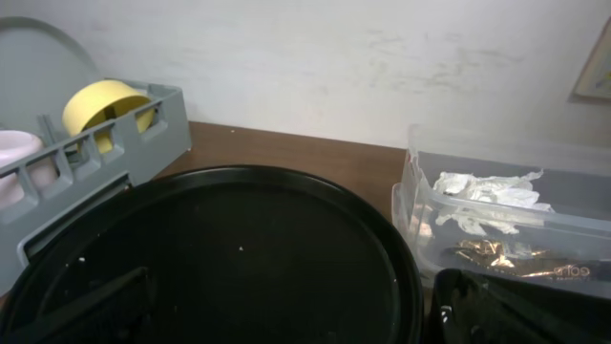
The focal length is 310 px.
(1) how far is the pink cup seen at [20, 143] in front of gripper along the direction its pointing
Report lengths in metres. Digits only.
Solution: 0.215
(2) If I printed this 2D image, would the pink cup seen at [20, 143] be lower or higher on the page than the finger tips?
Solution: higher
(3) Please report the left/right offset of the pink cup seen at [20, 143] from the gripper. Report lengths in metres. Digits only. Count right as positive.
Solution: -0.282
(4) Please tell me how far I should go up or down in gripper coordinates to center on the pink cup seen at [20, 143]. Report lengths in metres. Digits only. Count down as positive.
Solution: 0.031
